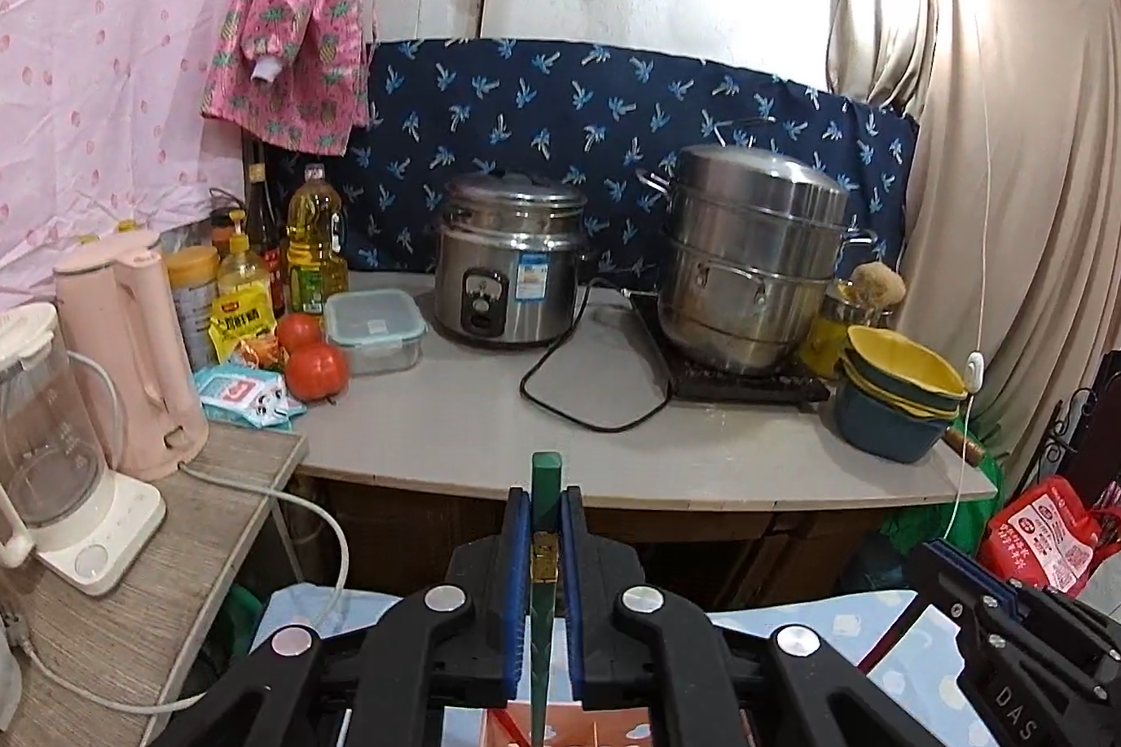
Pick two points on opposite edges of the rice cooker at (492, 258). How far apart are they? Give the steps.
True size: about 24.9 cm
Edges: (437, 256), (589, 263)
Size in pixels = sqrt((589 - 437)^2 + (263 - 256)^2) = 152 px
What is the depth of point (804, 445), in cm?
66.7
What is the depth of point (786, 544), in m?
0.794
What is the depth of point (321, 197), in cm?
73.3
